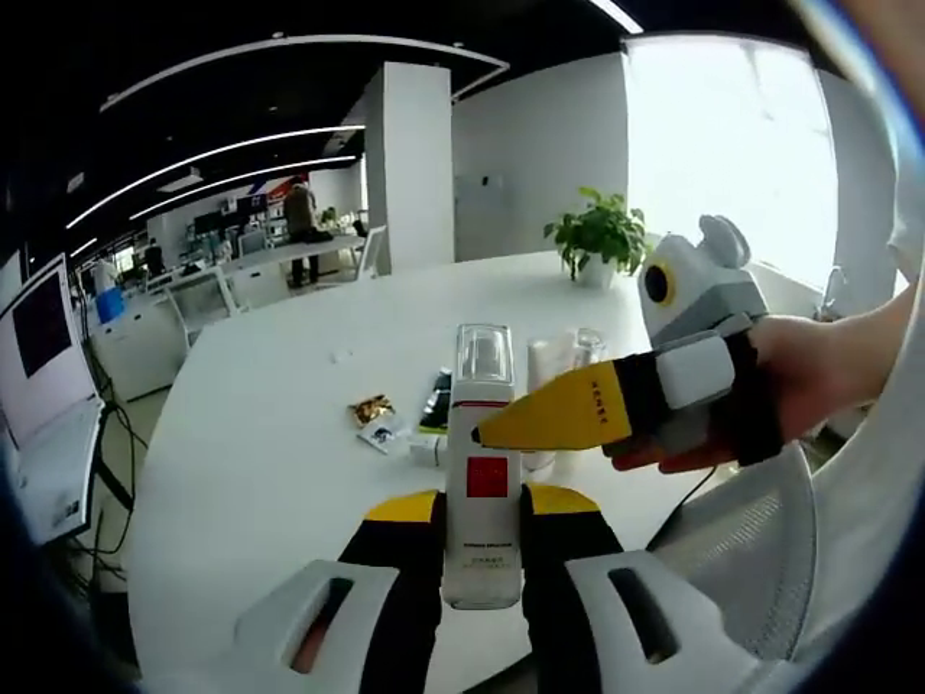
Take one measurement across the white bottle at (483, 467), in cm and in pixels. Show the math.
Physical size ≈ 2.7 cm
Opposite edges: (445, 467), (521, 467)
Size in pixels = 521 − 445 = 76 px
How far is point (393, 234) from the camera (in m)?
2.750
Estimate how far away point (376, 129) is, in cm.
234.4
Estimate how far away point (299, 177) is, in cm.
447.8
